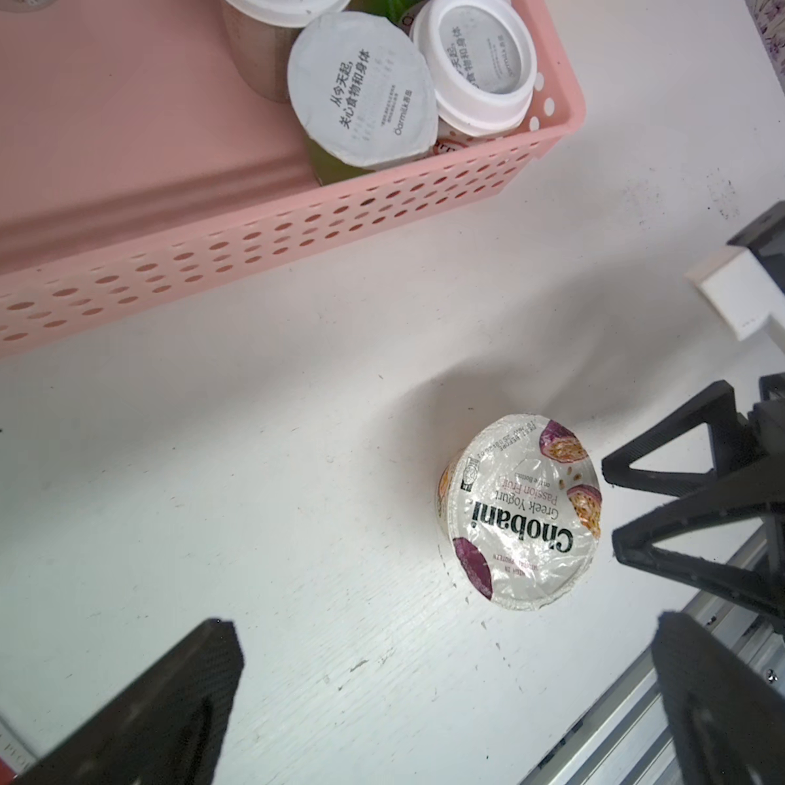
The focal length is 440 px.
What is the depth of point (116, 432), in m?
0.218
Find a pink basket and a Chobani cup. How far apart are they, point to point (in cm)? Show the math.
Pink basket: pixel (67, 175), depth ≈ 22.2 cm
Chobani cup: pixel (520, 492), depth ≈ 22.1 cm
Gap across the image ≈ 27.3 cm
Depth gap = 22.2 - 22.1 = 0.1 cm
Total distance = √(gap across the image² + depth gap²) = √(27.3² + 0.1²) = 27.3 cm
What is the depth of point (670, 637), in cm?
9.0
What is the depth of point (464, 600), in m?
0.271
